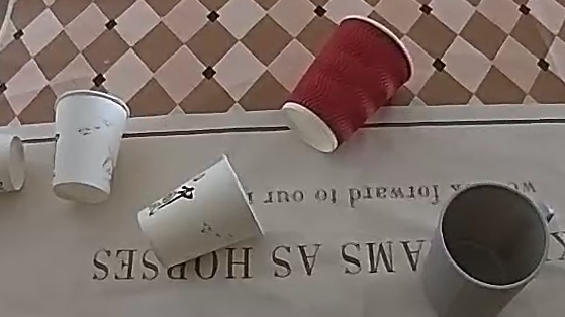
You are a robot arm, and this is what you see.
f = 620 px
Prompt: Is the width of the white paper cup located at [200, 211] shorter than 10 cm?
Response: Yes

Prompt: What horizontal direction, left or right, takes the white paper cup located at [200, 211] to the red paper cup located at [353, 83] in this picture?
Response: right

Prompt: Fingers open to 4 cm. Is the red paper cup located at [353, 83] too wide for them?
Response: Yes

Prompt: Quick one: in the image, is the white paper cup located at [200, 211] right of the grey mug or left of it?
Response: left

